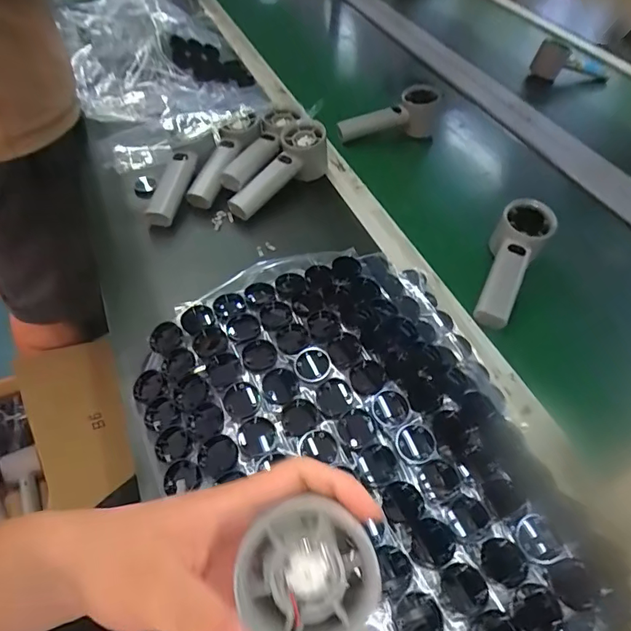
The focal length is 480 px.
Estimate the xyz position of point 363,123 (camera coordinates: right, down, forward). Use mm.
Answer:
(71, -285, 707)

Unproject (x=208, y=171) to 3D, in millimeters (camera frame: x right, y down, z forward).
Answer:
(-133, -179, 592)

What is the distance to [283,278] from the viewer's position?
47.2 cm

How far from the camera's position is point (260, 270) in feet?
1.542

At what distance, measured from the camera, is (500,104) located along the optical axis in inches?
34.05

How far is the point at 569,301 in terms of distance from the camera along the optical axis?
1156mm

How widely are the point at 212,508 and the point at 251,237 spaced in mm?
416

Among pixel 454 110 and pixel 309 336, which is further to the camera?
pixel 454 110

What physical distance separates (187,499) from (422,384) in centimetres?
22.4

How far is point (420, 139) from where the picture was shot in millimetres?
762

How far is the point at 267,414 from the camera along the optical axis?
1.226 ft

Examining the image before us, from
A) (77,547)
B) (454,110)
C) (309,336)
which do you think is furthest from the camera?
(454,110)

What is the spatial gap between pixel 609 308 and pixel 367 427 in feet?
3.327

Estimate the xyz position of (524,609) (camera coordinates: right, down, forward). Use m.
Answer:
(0.133, 0.187, 0.302)

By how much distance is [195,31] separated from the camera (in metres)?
0.948

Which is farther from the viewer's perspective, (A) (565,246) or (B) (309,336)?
(A) (565,246)

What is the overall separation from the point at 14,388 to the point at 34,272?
0.298 metres

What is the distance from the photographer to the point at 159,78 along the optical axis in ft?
2.636

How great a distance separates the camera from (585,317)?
1.160m

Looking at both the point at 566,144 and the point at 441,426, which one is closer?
the point at 441,426

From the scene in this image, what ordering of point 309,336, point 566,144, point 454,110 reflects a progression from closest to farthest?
point 309,336 < point 454,110 < point 566,144

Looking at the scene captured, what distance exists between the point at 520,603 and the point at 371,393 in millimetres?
169

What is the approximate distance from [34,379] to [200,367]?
2.376ft
